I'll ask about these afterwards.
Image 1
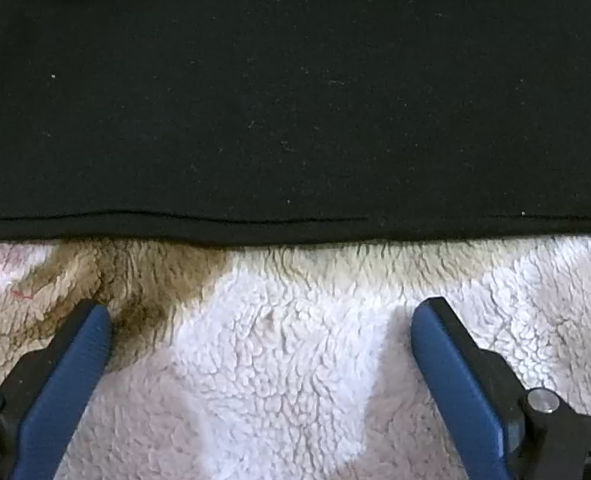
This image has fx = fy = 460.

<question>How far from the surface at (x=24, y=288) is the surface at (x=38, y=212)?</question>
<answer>About 26mm, straight-line.</answer>
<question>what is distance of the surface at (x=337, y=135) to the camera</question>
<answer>That's 150mm.</answer>
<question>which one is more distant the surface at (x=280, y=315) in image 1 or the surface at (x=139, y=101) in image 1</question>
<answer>I think the surface at (x=139, y=101) in image 1.</answer>
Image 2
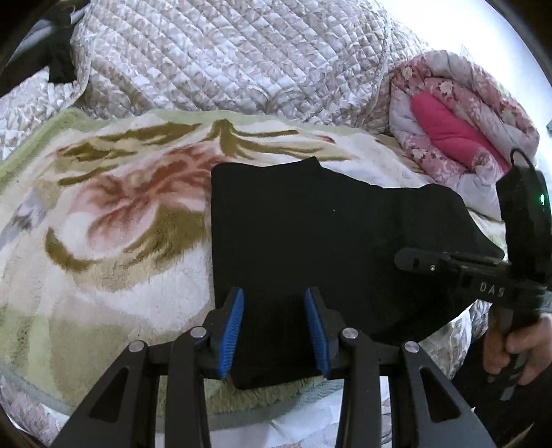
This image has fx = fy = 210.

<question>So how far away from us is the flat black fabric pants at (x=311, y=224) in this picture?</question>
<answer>I'd say 174mm.</answer>
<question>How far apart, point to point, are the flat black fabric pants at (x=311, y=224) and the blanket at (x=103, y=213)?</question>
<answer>About 208mm.</answer>
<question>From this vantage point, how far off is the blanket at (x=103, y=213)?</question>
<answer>Close to 169mm.</answer>
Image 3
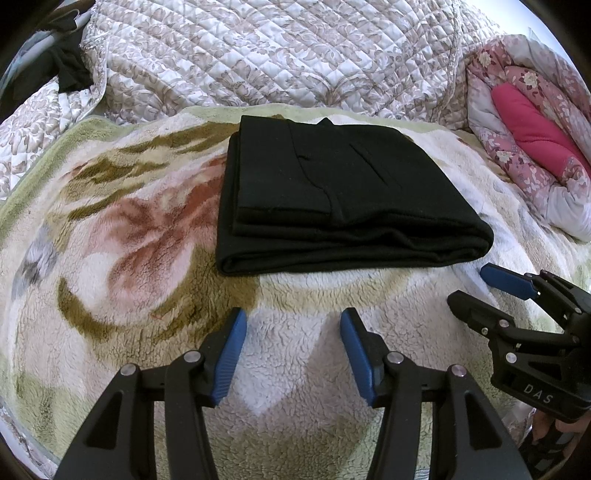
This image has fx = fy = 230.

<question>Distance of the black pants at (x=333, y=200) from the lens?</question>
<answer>Close to 124mm.</answer>
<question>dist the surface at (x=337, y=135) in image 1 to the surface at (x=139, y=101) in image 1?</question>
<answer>73mm or so.</answer>
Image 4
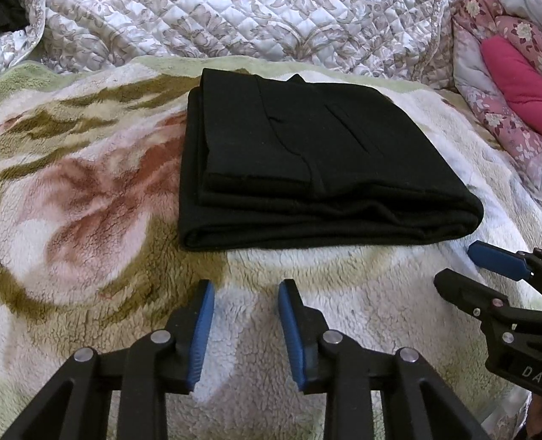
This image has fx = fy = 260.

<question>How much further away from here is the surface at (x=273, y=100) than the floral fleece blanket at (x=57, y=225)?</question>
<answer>That's about 64mm.</answer>
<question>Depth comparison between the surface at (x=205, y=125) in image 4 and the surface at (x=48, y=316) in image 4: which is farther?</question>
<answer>The surface at (x=205, y=125) in image 4 is the farther one.</answer>
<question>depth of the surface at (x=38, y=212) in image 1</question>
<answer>130mm or so.</answer>
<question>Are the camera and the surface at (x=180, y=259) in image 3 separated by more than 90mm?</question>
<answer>Yep.</answer>
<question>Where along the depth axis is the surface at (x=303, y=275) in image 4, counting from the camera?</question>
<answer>Around 133mm.</answer>
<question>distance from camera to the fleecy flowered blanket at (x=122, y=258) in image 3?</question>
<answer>The camera is 148mm from the fleecy flowered blanket at (x=122, y=258) in image 3.</answer>
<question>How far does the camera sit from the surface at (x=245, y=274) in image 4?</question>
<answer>130mm.</answer>
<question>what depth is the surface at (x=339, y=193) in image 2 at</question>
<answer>Roughly 221mm.</answer>
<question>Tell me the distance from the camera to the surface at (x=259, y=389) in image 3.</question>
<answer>The camera is 96mm from the surface at (x=259, y=389) in image 3.</answer>
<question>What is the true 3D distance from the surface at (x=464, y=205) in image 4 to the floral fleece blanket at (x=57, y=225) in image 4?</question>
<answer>Best guess: 283mm.</answer>
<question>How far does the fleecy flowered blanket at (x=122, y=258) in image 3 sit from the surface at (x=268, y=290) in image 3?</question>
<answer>Around 127mm.</answer>
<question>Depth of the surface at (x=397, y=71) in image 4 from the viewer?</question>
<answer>It's roughly 431mm from the lens.</answer>
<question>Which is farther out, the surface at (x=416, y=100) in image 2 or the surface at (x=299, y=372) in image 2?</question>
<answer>the surface at (x=416, y=100) in image 2</answer>
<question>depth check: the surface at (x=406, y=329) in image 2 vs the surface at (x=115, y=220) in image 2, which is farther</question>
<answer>The surface at (x=115, y=220) in image 2 is farther.</answer>
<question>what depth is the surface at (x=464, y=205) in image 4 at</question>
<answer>The depth is 143mm.</answer>
